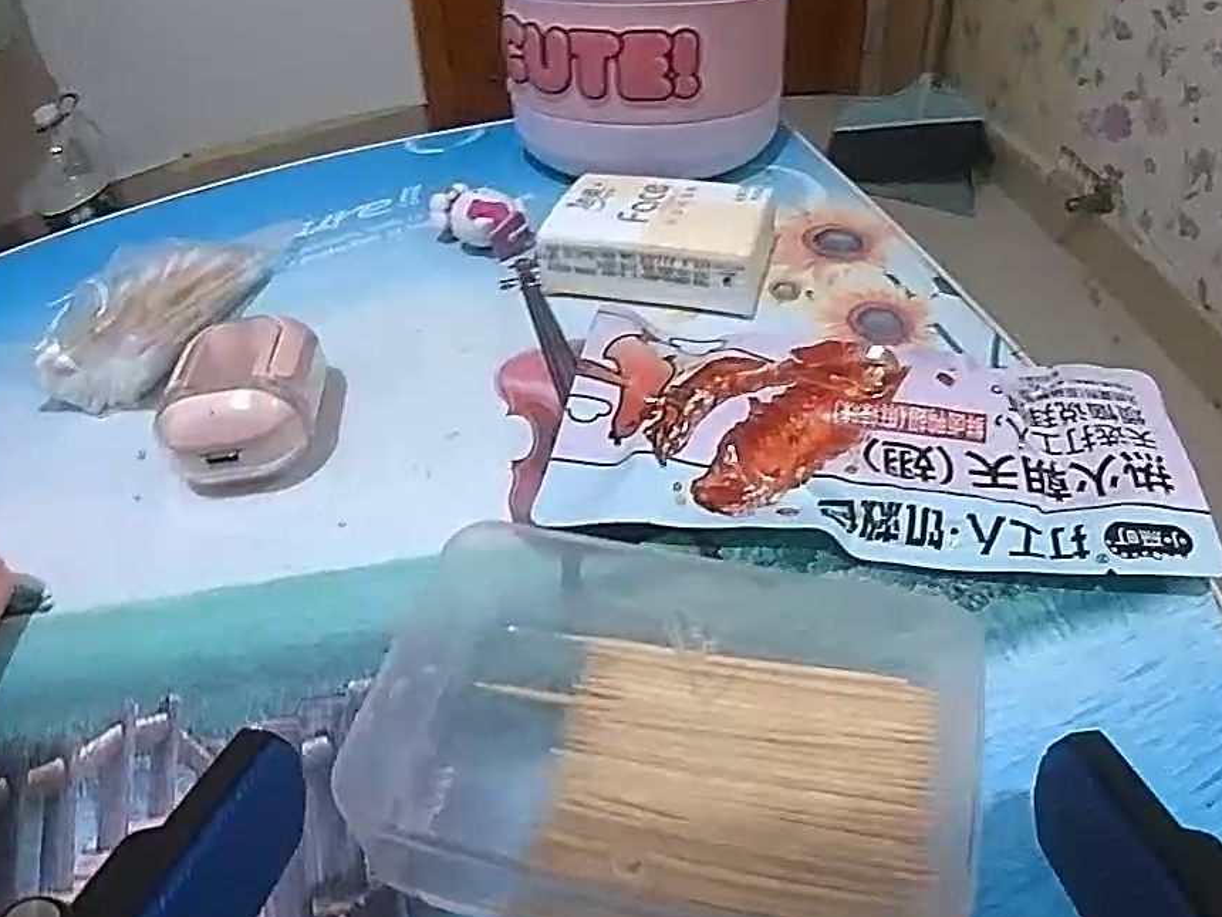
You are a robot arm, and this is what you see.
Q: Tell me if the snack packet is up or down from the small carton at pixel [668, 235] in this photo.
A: down
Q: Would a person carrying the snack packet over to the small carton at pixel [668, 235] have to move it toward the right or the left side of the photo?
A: left
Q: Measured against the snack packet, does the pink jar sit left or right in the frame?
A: left
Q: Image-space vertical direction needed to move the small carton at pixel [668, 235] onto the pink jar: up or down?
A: up
